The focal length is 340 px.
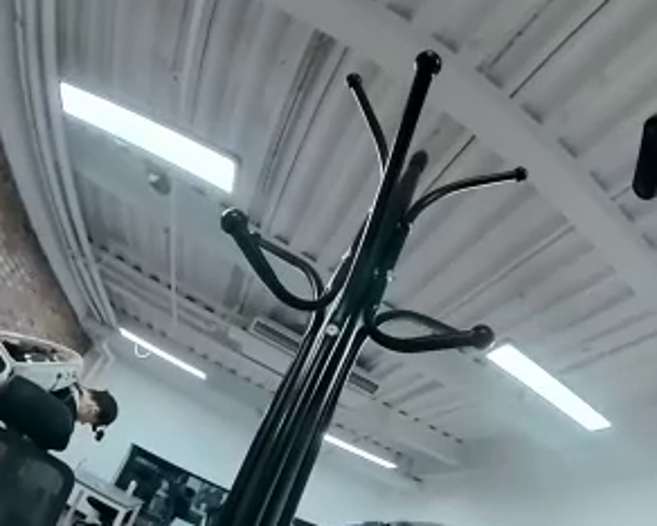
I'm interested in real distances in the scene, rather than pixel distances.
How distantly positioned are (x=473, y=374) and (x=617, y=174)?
1.964 m

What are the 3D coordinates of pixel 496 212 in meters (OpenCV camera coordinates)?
(0.954, -0.330, 1.865)

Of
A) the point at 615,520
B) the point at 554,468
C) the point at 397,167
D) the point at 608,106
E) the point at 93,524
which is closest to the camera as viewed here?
the point at 397,167

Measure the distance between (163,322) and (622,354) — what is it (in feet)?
16.236

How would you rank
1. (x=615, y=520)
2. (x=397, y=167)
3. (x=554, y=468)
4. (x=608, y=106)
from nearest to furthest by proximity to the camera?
1. (x=397, y=167)
2. (x=608, y=106)
3. (x=615, y=520)
4. (x=554, y=468)

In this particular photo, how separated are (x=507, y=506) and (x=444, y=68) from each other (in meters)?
3.966

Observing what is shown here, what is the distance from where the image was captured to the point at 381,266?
0.361 metres

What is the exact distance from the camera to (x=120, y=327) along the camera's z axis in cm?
398.5

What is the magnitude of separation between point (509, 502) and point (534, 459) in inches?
22.38

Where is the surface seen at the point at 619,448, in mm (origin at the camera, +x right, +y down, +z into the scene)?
(2606, 1535, 2044)

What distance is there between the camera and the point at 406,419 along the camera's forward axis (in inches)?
156.42

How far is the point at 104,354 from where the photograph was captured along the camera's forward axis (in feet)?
14.902

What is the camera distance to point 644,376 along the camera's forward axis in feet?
6.499

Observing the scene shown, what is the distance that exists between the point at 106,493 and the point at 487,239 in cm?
396.3

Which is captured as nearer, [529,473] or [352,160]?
[352,160]

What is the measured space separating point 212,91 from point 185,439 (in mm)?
4307

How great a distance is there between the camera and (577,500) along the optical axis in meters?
2.081

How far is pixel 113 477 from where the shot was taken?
3718 millimetres

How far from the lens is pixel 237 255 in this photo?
8.469ft

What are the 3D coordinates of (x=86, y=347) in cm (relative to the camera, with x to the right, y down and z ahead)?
(-360.0, 103.9, 451.2)

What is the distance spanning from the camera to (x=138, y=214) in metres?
3.178

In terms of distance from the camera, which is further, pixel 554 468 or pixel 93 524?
pixel 93 524

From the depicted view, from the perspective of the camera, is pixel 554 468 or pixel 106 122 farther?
pixel 554 468
